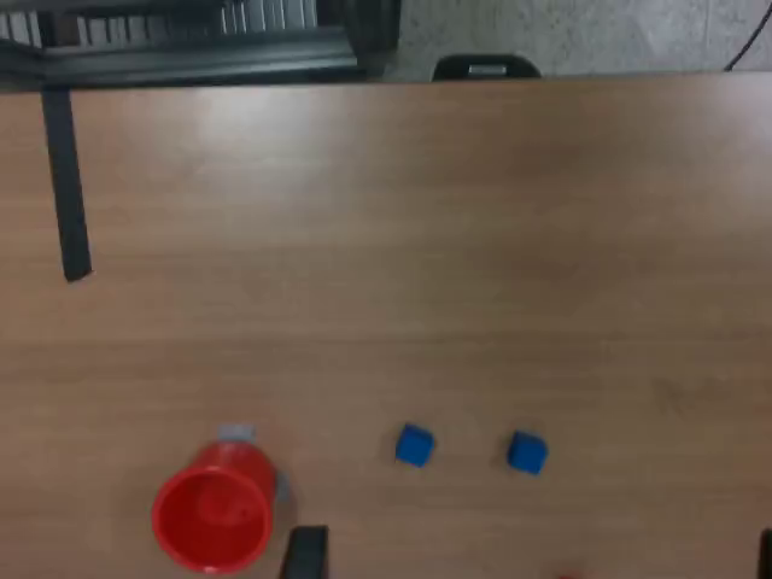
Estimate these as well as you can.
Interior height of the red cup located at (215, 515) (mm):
68 millimeters
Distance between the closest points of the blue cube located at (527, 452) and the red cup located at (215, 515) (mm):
198 millimeters
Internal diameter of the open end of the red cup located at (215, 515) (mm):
86 millimeters
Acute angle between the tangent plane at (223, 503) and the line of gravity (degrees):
89°
